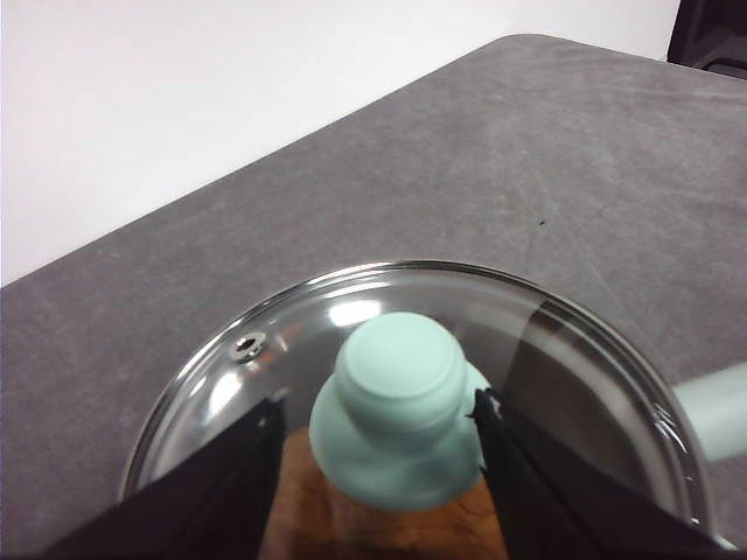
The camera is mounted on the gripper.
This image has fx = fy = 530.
1. Please report the distance between the lens and the mint-green knob at [397, 398]. Roughly is fine.
11 centimeters
2. Please report the distance between the lens and the orange-brown potatoes at [298, 491]. Roughly is fine.
15 centimeters
3. Should the end effector go left or right so it's aligned with the orange-brown potatoes at [298, 491]?
Left
